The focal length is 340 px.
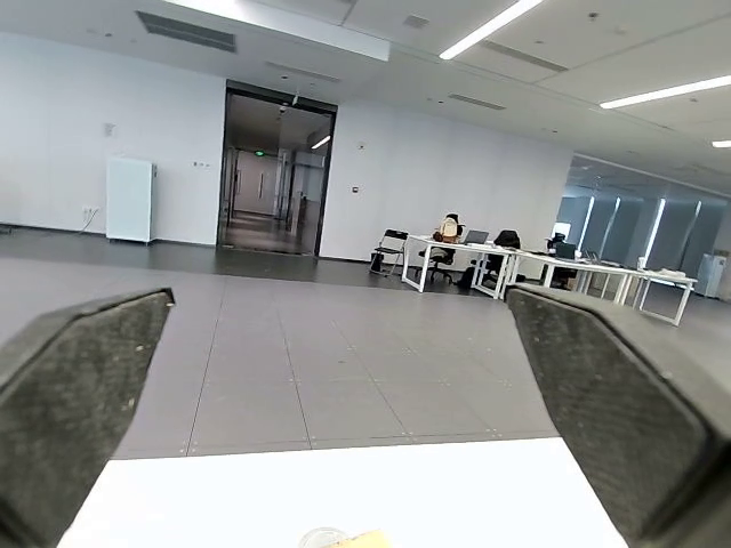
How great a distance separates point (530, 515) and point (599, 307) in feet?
1.546

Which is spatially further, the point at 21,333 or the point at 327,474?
the point at 327,474

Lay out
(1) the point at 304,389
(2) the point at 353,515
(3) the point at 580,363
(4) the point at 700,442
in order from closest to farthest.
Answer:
(4) the point at 700,442
(3) the point at 580,363
(2) the point at 353,515
(1) the point at 304,389

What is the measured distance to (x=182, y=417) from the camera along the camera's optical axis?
4.973ft

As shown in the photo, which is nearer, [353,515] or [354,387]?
[353,515]

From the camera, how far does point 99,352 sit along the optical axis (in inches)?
2.69

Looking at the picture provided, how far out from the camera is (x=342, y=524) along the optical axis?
0.358 m

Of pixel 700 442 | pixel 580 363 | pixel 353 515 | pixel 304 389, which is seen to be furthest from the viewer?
pixel 304 389

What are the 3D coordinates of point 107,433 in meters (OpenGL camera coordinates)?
(-0.052, -0.031, -0.072)

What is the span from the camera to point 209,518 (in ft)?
1.103

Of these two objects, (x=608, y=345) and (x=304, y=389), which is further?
(x=304, y=389)

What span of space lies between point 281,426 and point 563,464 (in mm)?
1299

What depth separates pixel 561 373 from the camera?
0.073 meters

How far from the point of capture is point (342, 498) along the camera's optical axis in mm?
391

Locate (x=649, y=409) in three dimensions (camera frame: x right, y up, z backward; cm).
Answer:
(4.4, -1.9, -5.2)

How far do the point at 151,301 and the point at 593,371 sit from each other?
98 millimetres

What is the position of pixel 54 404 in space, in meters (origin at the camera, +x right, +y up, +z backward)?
(-0.050, -0.020, -0.056)

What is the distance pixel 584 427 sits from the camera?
2.63 inches

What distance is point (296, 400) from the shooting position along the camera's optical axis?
5.853 ft

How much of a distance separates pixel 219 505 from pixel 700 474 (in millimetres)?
414

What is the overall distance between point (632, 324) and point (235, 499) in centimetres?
41.4

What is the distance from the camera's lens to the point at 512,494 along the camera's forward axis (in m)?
0.442
